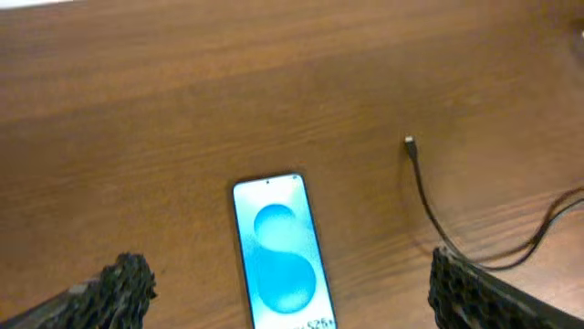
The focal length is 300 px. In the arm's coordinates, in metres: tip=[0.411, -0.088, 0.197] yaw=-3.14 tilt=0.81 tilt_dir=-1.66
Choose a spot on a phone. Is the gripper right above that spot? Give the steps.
Phone: pixel (288, 295)
Spot straight below the gripper: (270, 272)
Gap right in the image: about 0.018 m
Gap up in the image: about -0.020 m
Image right, in the arm's axes = (cos(yaw), sin(yaw)) = (cos(-3.14), sin(-3.14)) = (-1.000, -0.002)
Image up, in the arm's axes = (-sin(yaw), cos(yaw)) = (0.002, -1.000)
Move = gap right * image right + gap up * image up = 0.018 * (-1.000, -0.002) + (-0.020) * (0.002, -1.000) = (-0.018, 0.020) m
Target = tip + move = (0.411, -0.088) + (-0.018, 0.020) = (0.393, -0.068) m
Distance to move = sqrt((-0.018)^2 + 0.020^2) = 0.027 m
Lined up (within 0.02 m)? 0.027 >= 0.02, so no
